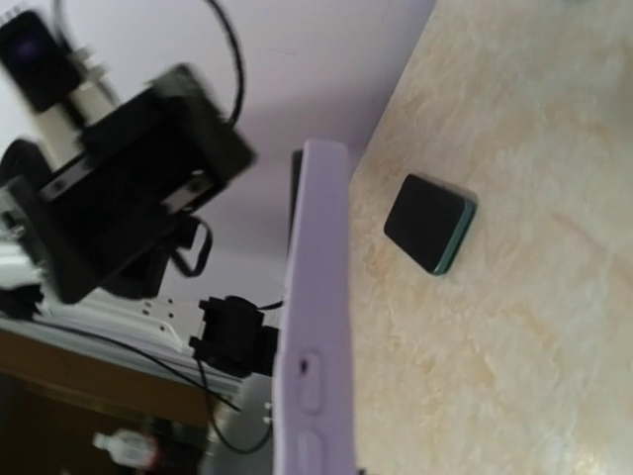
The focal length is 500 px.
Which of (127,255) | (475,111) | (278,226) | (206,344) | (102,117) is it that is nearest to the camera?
(127,255)

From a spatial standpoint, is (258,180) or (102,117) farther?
(258,180)

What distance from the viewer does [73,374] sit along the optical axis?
1635mm

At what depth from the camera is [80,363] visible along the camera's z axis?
164.9 centimetres

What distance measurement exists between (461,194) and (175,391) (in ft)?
5.19

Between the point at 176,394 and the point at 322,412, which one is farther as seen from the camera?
the point at 176,394

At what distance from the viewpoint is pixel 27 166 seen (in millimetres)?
304

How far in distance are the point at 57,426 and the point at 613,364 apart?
19.684 ft

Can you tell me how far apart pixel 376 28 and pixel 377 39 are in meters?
0.02

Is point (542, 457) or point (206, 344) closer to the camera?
point (542, 457)

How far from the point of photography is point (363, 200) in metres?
0.66

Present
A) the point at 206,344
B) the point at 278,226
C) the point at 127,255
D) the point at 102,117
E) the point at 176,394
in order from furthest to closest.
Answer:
the point at 176,394 → the point at 278,226 → the point at 206,344 → the point at 102,117 → the point at 127,255

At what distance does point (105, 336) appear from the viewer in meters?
0.85

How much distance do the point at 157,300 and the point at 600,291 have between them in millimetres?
459

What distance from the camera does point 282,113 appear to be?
732 millimetres

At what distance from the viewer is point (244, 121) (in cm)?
73.4

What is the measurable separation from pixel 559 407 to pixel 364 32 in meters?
0.58

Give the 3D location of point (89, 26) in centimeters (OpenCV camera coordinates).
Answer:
(-31.0, -29.5, 64.0)

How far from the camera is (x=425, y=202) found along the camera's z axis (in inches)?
18.73

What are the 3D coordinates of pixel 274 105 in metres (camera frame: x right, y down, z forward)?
(-0.055, -0.194, 0.726)

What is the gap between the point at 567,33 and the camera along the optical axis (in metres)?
0.35

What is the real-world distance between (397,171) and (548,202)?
275 millimetres

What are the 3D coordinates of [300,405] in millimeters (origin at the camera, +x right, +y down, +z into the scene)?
(-2, 24, 70)
